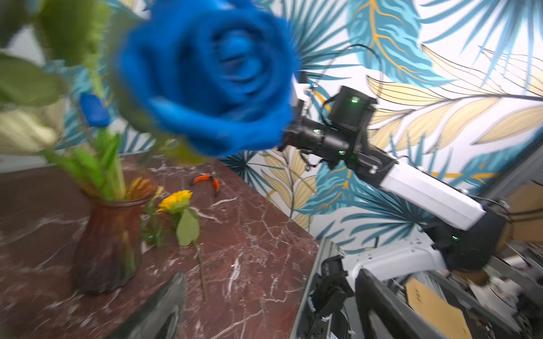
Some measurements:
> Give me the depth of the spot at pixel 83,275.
0.327 m.
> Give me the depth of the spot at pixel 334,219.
0.790 m.
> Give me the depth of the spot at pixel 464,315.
0.812 m.
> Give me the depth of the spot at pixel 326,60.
0.672 m.
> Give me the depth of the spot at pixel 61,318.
0.301 m.
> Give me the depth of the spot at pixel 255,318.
0.435 m.
